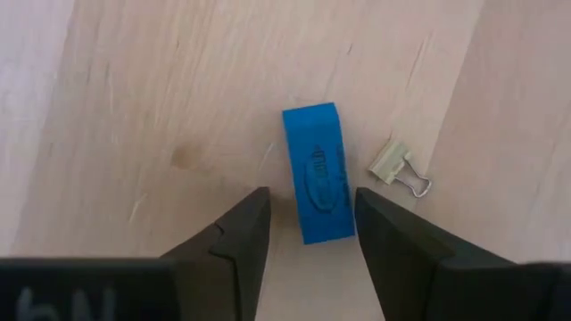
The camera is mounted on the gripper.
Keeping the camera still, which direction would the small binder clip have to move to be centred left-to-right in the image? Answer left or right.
left

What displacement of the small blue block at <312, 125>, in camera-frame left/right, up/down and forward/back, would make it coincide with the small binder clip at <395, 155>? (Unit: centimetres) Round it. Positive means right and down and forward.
(3, 1, 1)

